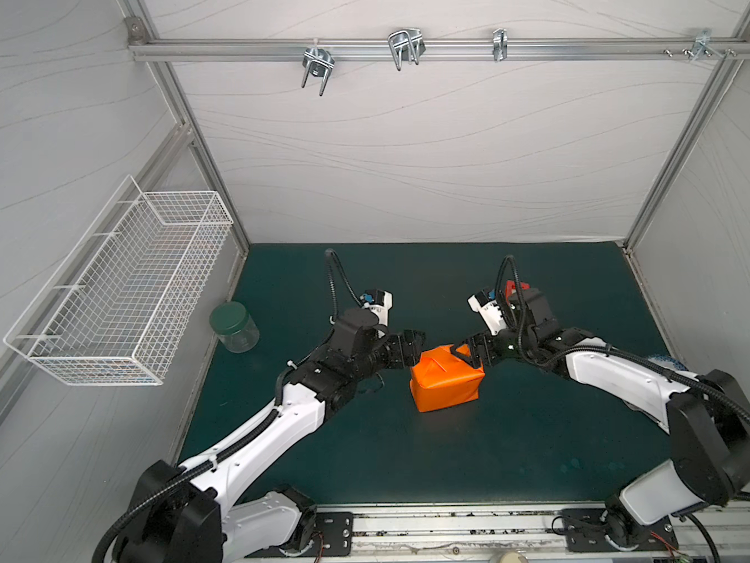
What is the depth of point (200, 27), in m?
0.821
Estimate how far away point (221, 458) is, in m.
0.451
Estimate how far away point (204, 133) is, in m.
0.991
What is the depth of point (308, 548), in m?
0.730
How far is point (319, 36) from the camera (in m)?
0.813
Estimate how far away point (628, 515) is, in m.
0.653
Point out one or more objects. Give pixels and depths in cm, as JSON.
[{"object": "green lidded glass jar", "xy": [239, 332], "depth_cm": 94.0}, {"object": "white wire basket", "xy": [119, 307], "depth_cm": 70.0}, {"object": "aluminium crossbar rail", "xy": [728, 49], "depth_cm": 81.6}, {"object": "aluminium base rail", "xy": [483, 533], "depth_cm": 76.5}, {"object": "metal bracket with bolts", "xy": [703, 45], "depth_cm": 78.6}, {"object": "blue white ceramic bowl", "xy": [664, 360], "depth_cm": 93.9}]
